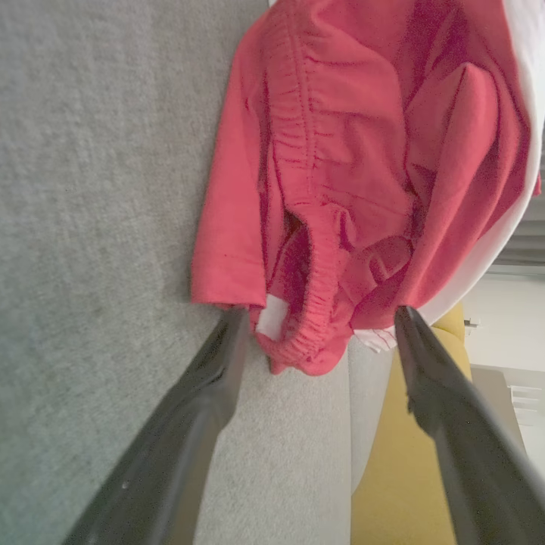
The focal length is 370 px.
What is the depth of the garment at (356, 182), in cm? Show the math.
True span ≈ 12.1 cm
Edge pixels: (210, 172), (535, 196)
Span in the image = √((535 - 210)² + (196 - 172)²) = 326 px
Depth = focal length · true span / span in the image = 370 · 12.1 / 326 = 13.7 cm
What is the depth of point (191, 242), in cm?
13.7
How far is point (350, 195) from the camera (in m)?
0.15
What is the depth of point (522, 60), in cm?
12.0
